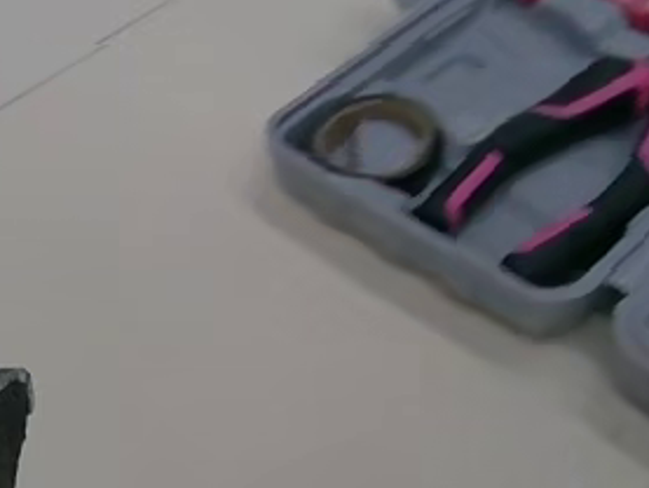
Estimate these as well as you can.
What's the depth of the case at (645, 214) in this frame, in inches? Answer in JSON.
Answer: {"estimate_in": 10.3}
What's the depth of the point at (29, 144) in this frame, in inches? Answer in JSON.
Answer: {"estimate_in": 12.8}
What's the depth of the point at (615, 390) in this frame, in inches? Answer in JSON.
Answer: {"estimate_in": 9.1}
What's the depth of the point at (467, 64) in this frame, in inches? Answer in JSON.
Answer: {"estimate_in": 12.9}
What's the depth of the point at (364, 327) in this frame, in inches? Answer in JSON.
Answer: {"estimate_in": 9.9}
What's the depth of the point at (502, 163) in this frame, in inches? Answer in JSON.
Answer: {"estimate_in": 11.1}
